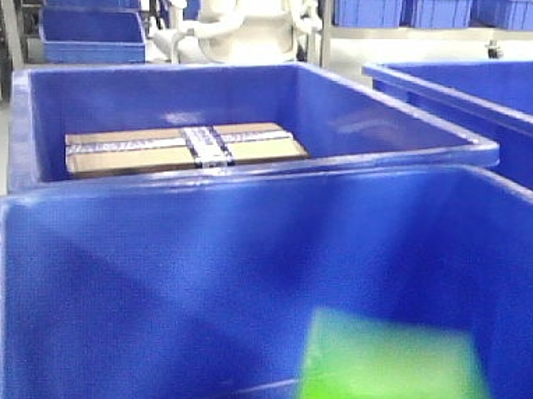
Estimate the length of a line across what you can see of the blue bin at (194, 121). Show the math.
True span ~ 34.6 cm
Edges: (11, 131), (416, 109)
Span in the image = sqrt((416 - 11)**2 + (131 - 109)**2) = 406 px
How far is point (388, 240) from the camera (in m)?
0.520
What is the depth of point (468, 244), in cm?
50.9
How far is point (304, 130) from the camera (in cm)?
86.5
